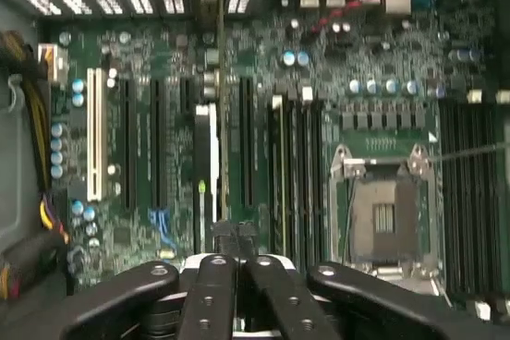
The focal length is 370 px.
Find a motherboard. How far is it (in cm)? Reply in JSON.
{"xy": [301, 129], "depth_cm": 25.3}
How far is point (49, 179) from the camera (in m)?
0.245
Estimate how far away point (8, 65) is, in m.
0.189
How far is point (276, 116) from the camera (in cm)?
23.8
